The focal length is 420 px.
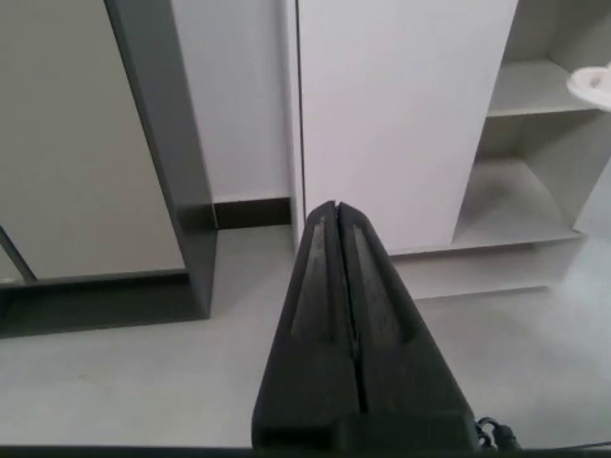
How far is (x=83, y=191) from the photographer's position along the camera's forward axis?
55.9 cm

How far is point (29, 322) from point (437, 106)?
76.2 centimetres

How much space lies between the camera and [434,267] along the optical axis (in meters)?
0.80

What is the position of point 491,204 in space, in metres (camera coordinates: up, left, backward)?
(0.046, -0.347, -0.773)

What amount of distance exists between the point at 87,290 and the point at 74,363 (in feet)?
0.45

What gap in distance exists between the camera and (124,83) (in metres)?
0.48

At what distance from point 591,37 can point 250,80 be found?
0.56 m

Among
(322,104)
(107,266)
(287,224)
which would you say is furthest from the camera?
(287,224)

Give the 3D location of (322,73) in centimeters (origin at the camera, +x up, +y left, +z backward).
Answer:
(18.3, -2.0, -49.1)

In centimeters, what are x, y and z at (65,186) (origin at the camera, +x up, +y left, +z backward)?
(5.7, 32.2, -55.3)

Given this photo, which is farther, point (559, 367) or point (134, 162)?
point (559, 367)

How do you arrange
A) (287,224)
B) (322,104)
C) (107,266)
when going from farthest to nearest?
(287,224)
(107,266)
(322,104)

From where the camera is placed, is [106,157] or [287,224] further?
[287,224]

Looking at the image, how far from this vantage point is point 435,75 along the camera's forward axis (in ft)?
1.66

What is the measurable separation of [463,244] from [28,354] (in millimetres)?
772

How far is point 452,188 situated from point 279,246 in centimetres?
40.1

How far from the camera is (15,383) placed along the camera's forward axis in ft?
2.21

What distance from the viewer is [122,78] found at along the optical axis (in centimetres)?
47.4

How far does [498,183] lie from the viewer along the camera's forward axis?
0.81 metres

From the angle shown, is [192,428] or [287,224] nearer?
[192,428]

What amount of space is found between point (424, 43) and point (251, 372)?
0.54 metres

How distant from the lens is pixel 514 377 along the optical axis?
67.9cm

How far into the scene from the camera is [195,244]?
0.71 m
